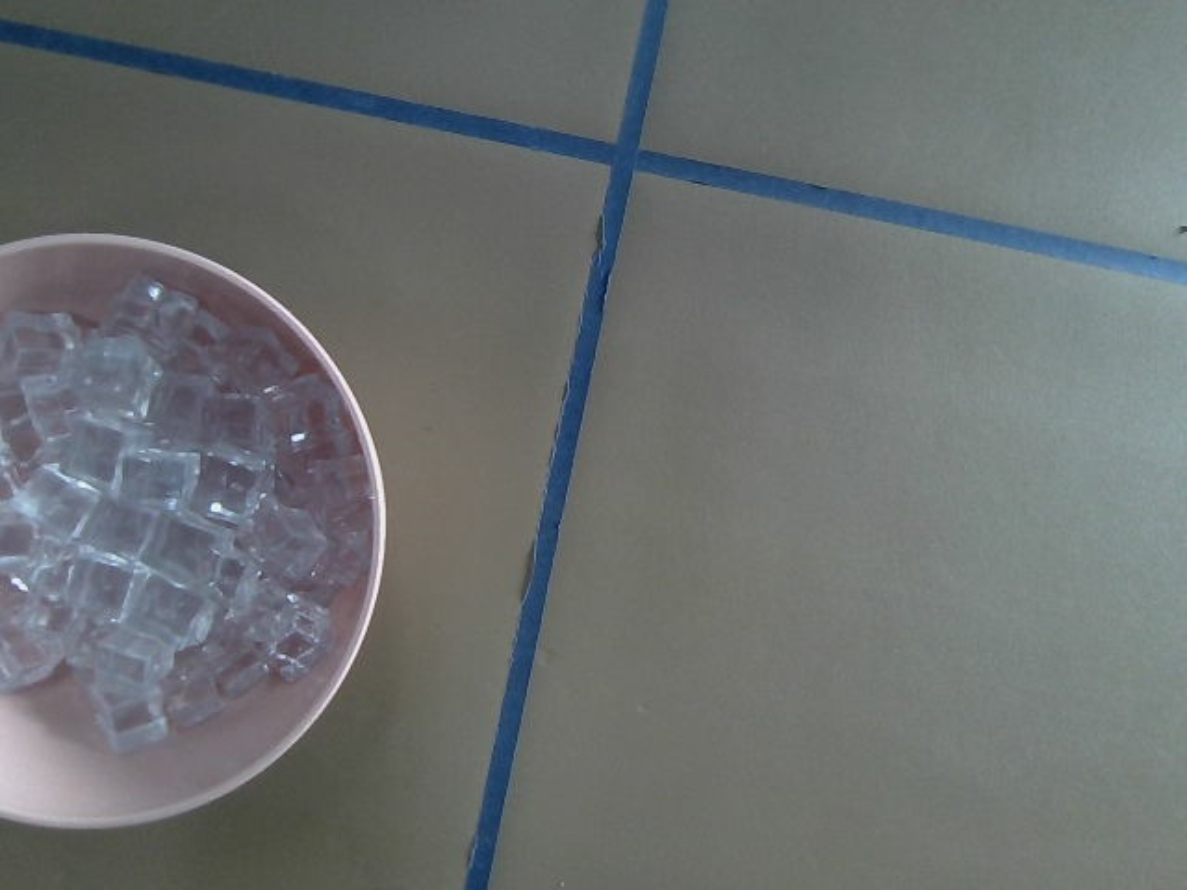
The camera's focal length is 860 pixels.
width of the ice at pixel (154, 477) in scene (inches):
1.1
depth to the ice at pixel (154, 477) (inches):
12.7
